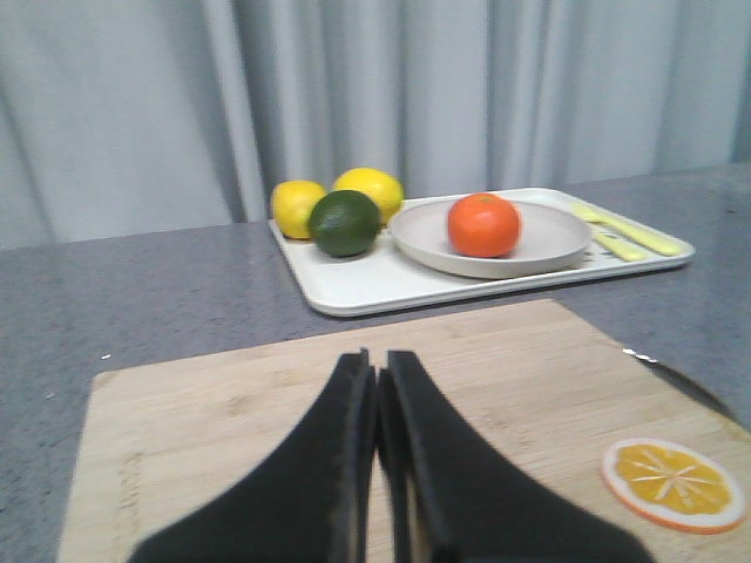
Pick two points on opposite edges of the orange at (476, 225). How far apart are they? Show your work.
Real size ≈ 6.8 cm
Edges: (447, 225), (520, 225)
Size in pixels = 520 - 447 = 73 px
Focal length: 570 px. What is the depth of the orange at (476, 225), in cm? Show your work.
Depth = focal length · real size / size in pixels = 570 · 6.8 / 73 = 53.1 cm
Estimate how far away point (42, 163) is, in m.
0.601
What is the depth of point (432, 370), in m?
0.360
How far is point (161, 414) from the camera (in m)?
0.321
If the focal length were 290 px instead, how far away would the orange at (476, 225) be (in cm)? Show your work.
Depth = focal length · real size / size in pixels = 290 · 6.8 / 73 = 27.0 cm
